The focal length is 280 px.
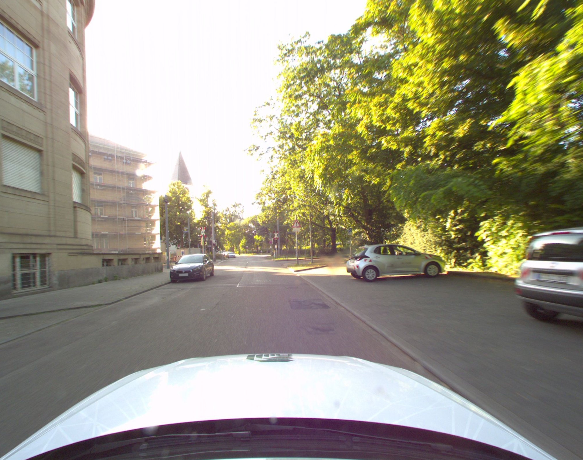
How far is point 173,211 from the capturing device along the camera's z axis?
188 ft

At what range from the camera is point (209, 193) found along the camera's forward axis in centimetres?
5999

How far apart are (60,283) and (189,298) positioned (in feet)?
21.8

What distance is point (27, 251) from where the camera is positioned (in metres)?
9.44

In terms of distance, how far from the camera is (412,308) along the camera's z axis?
657 centimetres

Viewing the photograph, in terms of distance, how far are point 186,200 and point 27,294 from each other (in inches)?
2058

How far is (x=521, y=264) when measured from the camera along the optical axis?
5270 millimetres

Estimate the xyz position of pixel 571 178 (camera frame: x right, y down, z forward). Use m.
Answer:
(6.64, -1.19, 7.48)

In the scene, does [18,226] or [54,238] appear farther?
[54,238]

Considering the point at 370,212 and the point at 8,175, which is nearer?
the point at 8,175

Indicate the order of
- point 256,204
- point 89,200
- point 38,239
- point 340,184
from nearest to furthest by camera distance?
1. point 38,239
2. point 89,200
3. point 340,184
4. point 256,204

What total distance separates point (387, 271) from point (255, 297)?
5857 millimetres

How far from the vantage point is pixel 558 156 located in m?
8.07

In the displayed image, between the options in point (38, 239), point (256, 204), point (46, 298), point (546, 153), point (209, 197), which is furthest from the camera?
point (209, 197)

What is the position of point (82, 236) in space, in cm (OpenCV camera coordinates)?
(-1016, 30, 1268)

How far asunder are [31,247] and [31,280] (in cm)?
124

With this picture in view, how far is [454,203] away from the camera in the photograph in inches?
396

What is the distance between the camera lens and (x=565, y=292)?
4470mm

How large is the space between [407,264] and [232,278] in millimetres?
8534

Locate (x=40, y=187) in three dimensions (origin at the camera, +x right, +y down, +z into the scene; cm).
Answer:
(-1031, -173, 1070)

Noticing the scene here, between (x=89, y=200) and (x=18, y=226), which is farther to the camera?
(x=89, y=200)

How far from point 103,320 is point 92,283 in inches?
331

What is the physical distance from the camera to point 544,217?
9425mm
